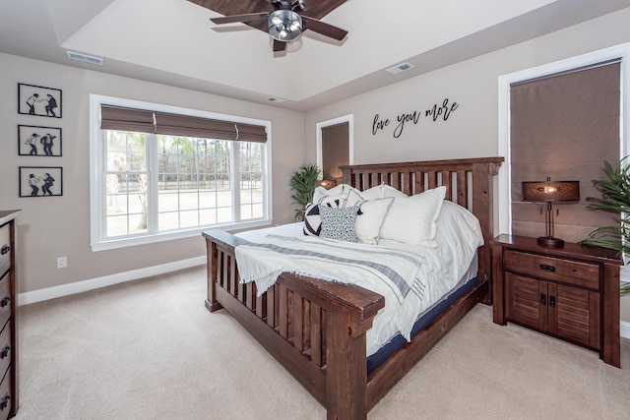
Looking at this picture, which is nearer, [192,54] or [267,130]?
[192,54]

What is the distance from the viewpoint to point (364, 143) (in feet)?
13.7

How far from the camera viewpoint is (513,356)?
6.64ft

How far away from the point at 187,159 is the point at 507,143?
13.1 feet

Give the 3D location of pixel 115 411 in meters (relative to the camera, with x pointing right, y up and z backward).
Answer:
(-1.11, -1.12, -1.58)

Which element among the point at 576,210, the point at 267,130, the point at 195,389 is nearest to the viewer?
the point at 195,389

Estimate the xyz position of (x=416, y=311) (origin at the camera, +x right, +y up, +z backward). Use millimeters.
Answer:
(610, -607, -1698)

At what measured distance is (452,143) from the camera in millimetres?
3248

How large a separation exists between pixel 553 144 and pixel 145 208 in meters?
4.64

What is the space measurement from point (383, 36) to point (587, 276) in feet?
9.39

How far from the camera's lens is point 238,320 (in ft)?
7.70

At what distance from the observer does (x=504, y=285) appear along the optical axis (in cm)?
243

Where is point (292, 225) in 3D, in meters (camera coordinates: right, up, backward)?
(-0.25, -0.17, -3.14)

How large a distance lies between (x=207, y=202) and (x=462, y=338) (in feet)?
12.2

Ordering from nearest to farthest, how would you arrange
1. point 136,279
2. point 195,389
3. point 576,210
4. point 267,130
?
point 195,389
point 576,210
point 136,279
point 267,130

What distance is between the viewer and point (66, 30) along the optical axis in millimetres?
2533

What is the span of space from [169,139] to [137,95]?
0.63 metres

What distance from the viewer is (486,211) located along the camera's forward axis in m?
2.78

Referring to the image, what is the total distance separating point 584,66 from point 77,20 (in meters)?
4.40

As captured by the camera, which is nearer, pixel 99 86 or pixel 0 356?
pixel 0 356

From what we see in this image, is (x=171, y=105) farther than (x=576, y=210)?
Yes

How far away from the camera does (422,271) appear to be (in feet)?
6.12

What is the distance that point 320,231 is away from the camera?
104 inches
